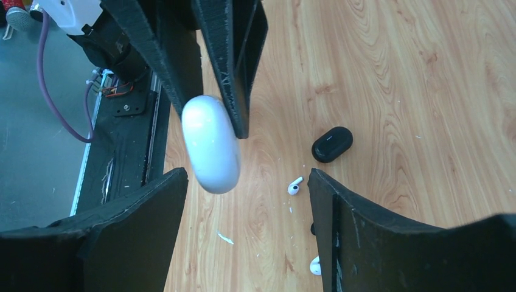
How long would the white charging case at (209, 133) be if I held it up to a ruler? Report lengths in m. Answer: around 0.051 meters
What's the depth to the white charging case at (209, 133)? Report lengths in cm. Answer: around 12.5 centimeters
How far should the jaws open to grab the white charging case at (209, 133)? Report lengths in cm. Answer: around 2.6 centimeters
